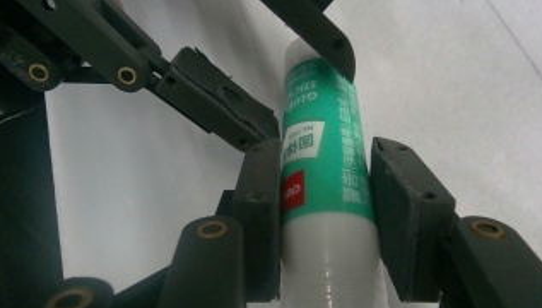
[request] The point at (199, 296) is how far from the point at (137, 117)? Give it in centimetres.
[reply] 13.1
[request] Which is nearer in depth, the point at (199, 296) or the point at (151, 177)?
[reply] point at (199, 296)
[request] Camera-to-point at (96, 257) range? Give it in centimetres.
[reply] 15.5
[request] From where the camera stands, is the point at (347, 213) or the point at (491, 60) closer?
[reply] point at (347, 213)
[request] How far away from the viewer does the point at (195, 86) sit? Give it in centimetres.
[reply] 10.7
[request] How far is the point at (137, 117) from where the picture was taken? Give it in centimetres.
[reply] 16.8
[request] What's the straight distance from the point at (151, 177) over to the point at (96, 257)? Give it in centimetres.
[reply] 3.9
